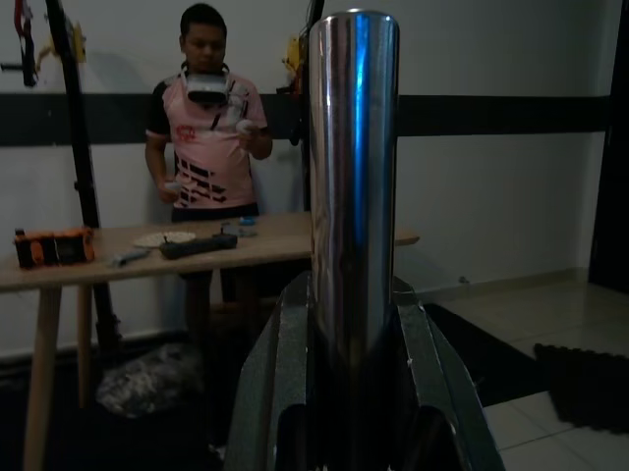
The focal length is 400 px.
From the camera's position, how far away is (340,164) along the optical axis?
0.239 ft

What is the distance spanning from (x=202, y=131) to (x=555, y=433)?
148.4 centimetres

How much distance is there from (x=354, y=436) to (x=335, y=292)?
0.029 meters

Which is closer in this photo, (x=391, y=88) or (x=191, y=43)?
(x=391, y=88)

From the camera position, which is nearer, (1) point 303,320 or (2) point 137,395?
(1) point 303,320

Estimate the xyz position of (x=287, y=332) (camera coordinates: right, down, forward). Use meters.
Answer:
(-0.005, 0.019, 0.076)

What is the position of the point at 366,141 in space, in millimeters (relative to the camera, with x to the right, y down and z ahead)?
(9, -17, 72)

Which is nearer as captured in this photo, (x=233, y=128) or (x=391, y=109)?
(x=391, y=109)

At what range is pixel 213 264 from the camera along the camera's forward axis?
901mm

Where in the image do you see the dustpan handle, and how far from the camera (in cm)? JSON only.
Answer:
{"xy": [354, 148], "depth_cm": 7.2}

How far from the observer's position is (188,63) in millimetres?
1347

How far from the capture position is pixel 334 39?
0.233 ft

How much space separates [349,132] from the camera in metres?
0.072

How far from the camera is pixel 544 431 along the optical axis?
115.3 centimetres

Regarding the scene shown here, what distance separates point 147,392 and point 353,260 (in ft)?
4.805

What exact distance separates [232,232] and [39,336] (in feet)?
1.768

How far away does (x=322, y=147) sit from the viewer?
0.244 ft

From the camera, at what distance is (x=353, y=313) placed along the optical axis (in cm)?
7.4
